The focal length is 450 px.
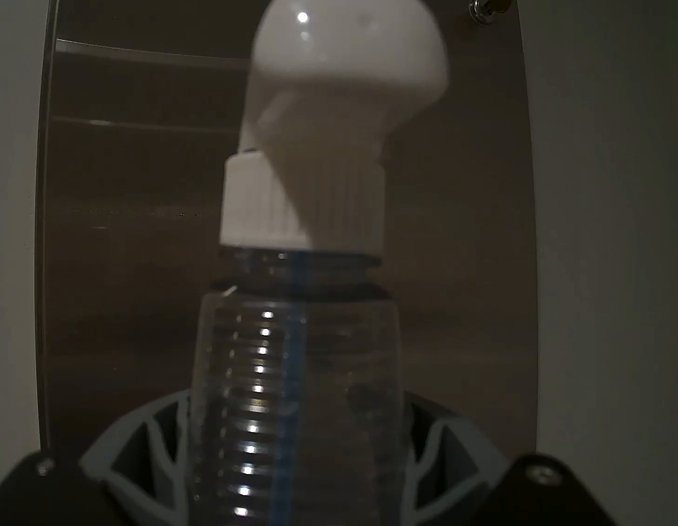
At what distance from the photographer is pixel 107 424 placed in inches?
8.67

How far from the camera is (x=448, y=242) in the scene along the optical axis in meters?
0.289

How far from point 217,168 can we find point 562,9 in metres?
0.370

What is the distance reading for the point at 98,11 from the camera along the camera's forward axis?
8.74 inches

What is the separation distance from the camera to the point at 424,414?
102 mm

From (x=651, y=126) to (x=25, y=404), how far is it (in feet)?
1.926

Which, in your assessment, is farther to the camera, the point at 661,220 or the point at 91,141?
the point at 661,220

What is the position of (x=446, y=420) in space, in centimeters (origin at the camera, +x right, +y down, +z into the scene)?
(2.4, 3.4, 9.9)

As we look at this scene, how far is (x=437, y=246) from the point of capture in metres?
0.286

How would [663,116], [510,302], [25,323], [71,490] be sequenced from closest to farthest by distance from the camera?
1. [71,490]
2. [25,323]
3. [510,302]
4. [663,116]

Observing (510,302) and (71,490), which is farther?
(510,302)

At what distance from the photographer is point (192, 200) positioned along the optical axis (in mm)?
238

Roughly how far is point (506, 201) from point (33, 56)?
32.5 cm

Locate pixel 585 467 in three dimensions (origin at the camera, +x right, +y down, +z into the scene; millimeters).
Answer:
(226, 184, 396)

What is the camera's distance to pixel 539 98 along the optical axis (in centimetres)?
38.8

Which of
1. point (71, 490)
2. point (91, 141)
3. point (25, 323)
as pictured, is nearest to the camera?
point (71, 490)

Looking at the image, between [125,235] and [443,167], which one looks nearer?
[125,235]

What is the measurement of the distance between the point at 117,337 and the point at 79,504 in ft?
0.569

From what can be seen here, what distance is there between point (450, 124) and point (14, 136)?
0.278 meters

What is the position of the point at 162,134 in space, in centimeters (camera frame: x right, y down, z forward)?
(-9.4, -6.9, 23.3)

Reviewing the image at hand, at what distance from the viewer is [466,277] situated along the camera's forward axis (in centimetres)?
29.2

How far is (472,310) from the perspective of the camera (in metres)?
0.293

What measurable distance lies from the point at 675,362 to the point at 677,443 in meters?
0.089
